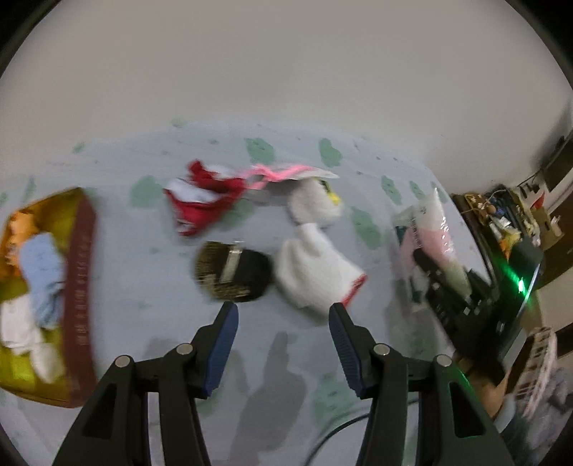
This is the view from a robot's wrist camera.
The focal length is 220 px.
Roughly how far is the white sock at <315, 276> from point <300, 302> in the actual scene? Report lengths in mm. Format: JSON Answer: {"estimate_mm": 28}
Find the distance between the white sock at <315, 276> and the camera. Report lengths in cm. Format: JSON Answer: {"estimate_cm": 19.0}
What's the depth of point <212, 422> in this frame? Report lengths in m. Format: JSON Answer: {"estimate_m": 0.146}
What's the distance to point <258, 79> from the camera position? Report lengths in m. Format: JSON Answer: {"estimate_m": 0.274}
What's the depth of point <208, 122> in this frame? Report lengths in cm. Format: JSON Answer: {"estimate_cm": 32.3}
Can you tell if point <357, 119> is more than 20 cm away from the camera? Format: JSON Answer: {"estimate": true}
